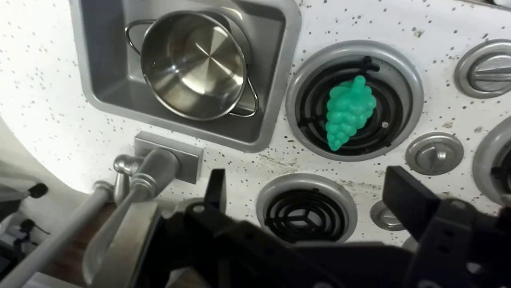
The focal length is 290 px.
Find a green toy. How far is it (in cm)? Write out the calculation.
Pixel: (349, 105)
Endpoints: (324, 129), (369, 86)
Size in pixels = √((369 − 324)² + (129 − 86)²) = 62 px
Physical size ≈ 5.7 cm
Depth = focal length × physical size ÷ size in pixels = 290 × 5.7 ÷ 62 = 26.7 cm
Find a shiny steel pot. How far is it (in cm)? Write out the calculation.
Pixel: (195, 68)
Endpoints: (143, 74), (250, 58)
Size in pixels = √((250 − 143)² + (74 − 58)²) = 108 px
Physical size ≈ 13.5 cm
Depth = focal length × physical size ÷ size in pixels = 290 × 13.5 ÷ 108 = 36.2 cm
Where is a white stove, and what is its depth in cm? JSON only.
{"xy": [439, 110], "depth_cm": 29.3}
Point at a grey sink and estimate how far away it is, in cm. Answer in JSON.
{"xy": [279, 92], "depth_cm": 32.4}
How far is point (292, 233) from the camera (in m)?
0.416
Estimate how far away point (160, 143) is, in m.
0.388
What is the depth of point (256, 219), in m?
0.439
